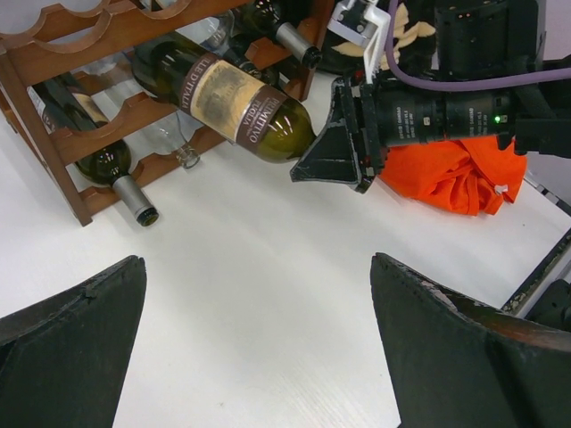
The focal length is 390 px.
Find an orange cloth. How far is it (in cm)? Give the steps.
Pixel: (454, 174)
Endpoints: (385, 181), (524, 174)
Size in pixels = sqrt((524 - 385)^2 + (181 - 174)^2) = 139 px
Actual size: about 22.7 cm
Distance = focal length * actual size / size in pixels = 390 * 22.7 / 139 = 63.7 cm
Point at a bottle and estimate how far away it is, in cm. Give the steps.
Pixel: (186, 76)
Endpoints: (207, 124), (238, 69)
Size in pixels = sqrt((238 - 207)^2 + (124 - 69)^2) = 63 px
Actual size: about 6.5 cm
Distance = focal length * actual size / size in pixels = 390 * 6.5 / 63 = 40.2 cm
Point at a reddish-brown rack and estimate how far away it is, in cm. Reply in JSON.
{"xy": [18, 60], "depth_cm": 31.6}
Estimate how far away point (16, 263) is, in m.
0.476
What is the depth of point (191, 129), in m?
0.579
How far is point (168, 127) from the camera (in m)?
0.556
